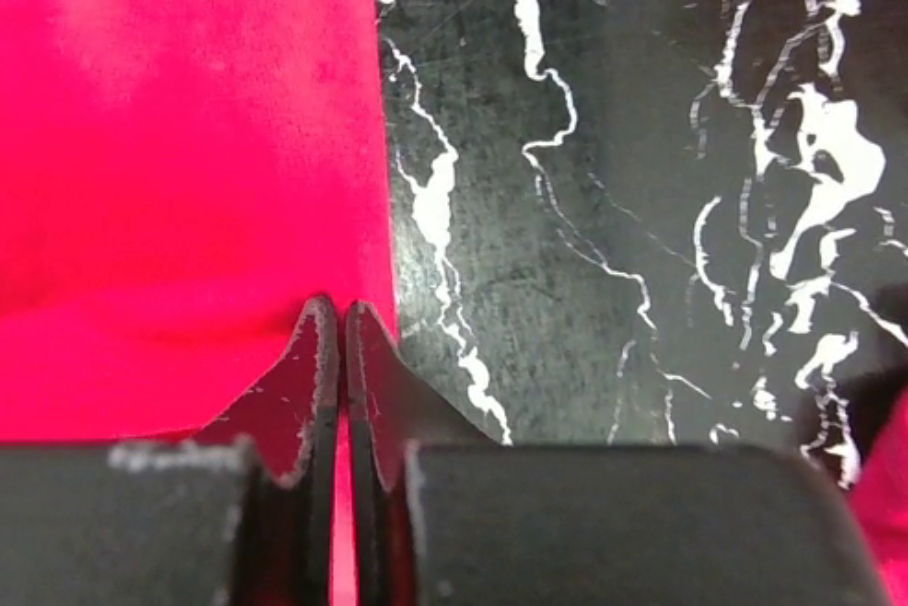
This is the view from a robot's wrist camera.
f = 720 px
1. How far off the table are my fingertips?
The drop is 64 millimeters.
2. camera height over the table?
It's 209 millimeters up.
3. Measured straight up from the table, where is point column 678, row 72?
Its height is 0 millimeters.
